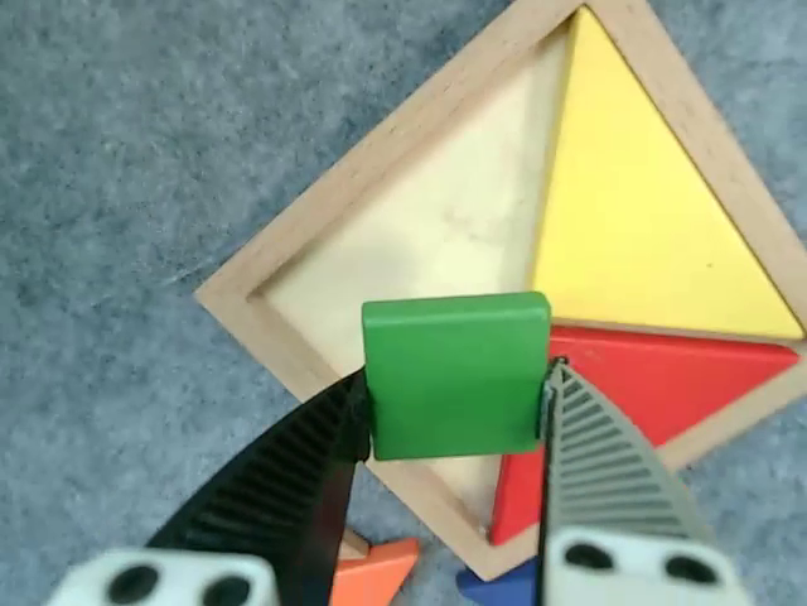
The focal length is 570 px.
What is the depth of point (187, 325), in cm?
15.7
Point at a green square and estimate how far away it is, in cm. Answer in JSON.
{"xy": [457, 347], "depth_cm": 11.6}
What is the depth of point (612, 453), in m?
0.095
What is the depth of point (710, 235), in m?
0.132
